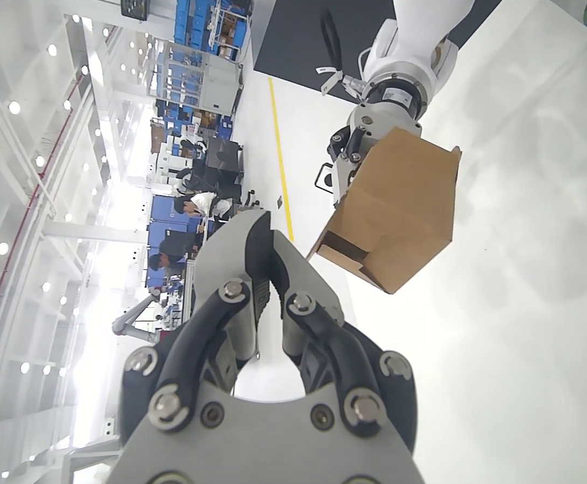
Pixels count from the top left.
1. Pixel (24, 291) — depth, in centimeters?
466.4 cm
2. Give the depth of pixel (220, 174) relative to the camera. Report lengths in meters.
4.206 m
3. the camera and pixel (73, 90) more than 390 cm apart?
Yes
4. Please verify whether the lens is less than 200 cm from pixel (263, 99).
No
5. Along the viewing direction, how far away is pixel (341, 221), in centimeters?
21.0 cm
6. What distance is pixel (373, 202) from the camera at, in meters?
0.195 m
